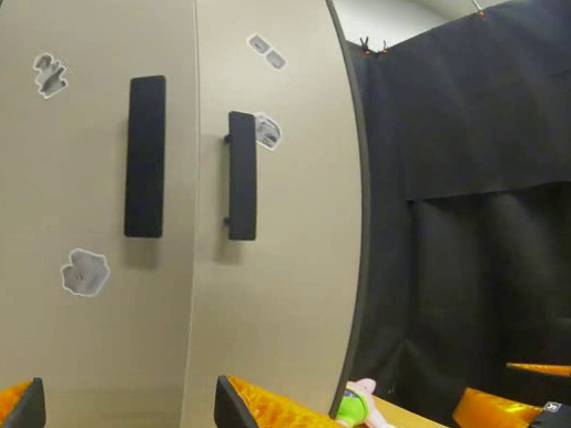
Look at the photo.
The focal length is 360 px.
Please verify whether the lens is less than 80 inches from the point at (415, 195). yep
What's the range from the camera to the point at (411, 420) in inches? 23.6 inches
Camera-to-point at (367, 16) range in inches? 52.8 inches
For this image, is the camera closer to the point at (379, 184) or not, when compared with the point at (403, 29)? yep
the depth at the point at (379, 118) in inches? 41.7 inches
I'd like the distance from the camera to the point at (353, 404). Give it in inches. 22.3 inches
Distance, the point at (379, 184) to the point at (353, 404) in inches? 25.4 inches
